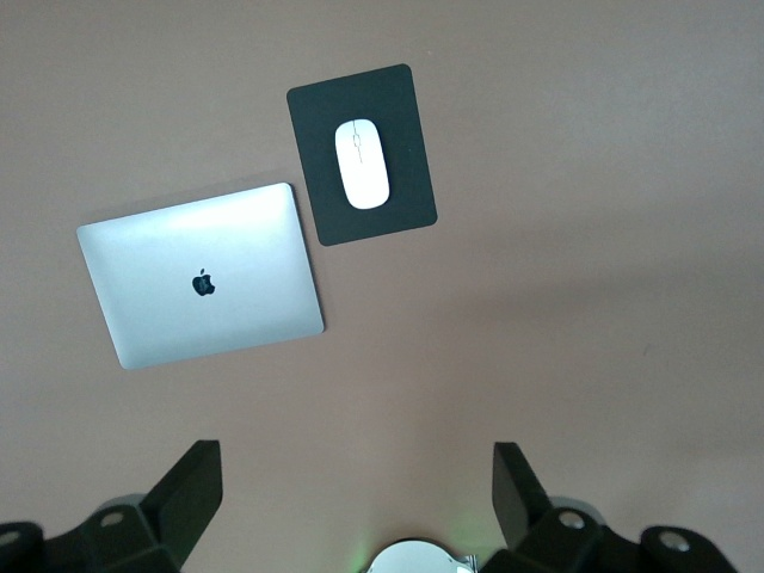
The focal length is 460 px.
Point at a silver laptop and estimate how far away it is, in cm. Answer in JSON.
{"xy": [205, 277], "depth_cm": 63.6}
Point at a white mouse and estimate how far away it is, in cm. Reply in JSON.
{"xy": [356, 137], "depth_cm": 58.8}
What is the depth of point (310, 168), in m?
0.615
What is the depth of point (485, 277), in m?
0.642
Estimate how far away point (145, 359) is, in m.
0.665
